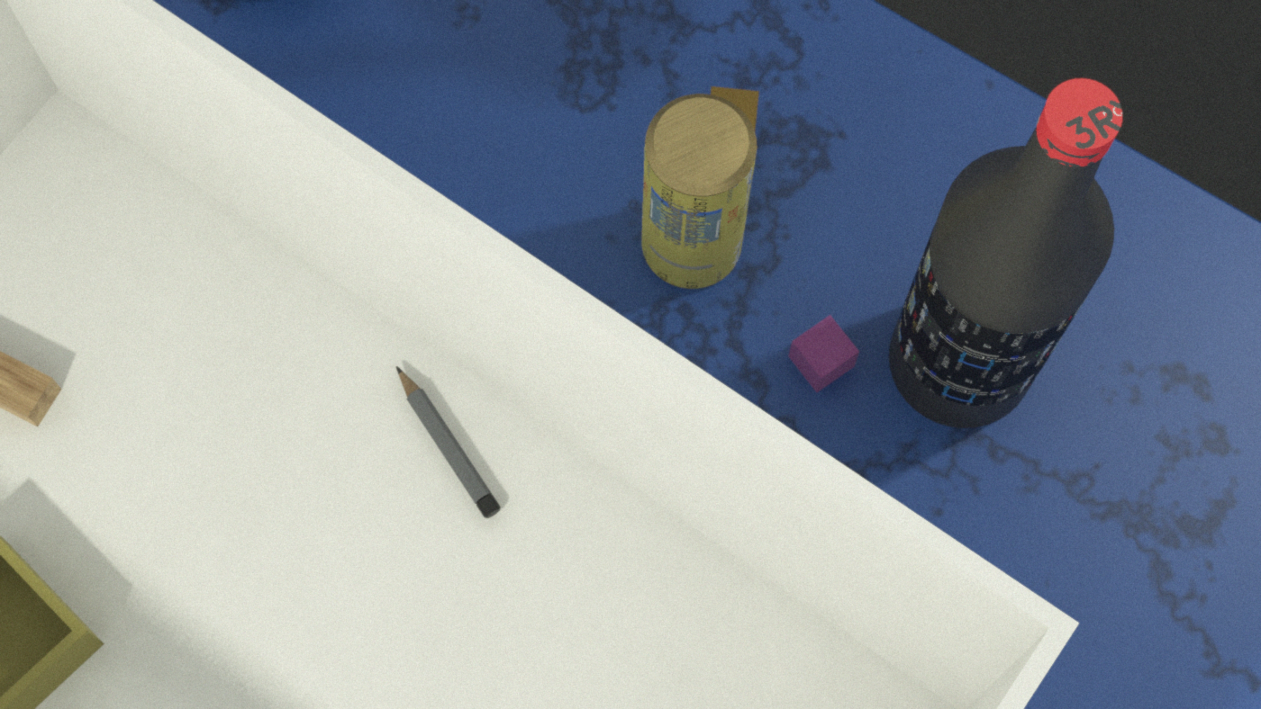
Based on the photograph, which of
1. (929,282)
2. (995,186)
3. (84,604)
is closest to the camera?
(995,186)

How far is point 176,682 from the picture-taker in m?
1.033

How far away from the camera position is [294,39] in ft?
3.771

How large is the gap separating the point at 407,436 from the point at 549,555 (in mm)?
97

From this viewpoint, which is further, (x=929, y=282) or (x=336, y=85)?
(x=336, y=85)

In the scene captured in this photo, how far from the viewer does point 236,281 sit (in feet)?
3.612

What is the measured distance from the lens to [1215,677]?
1.041m

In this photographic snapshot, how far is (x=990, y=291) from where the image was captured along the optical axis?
905mm

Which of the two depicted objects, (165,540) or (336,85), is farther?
(336,85)

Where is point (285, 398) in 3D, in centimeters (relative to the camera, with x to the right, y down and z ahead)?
(-17.9, 2.3, 108.1)

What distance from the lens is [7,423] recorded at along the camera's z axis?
107.5 centimetres

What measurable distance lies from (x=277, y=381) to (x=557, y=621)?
0.193 m

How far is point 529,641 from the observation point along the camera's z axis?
3.416 ft

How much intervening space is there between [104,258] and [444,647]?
0.912 ft

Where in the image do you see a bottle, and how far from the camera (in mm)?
[1008,264], 890 mm

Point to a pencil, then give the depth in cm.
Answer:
(449, 447), 106.3 cm

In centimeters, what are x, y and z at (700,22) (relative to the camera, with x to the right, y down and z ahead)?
(3.9, -18.3, 115.4)

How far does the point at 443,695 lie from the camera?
1.032 meters

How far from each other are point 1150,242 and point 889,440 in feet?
0.595
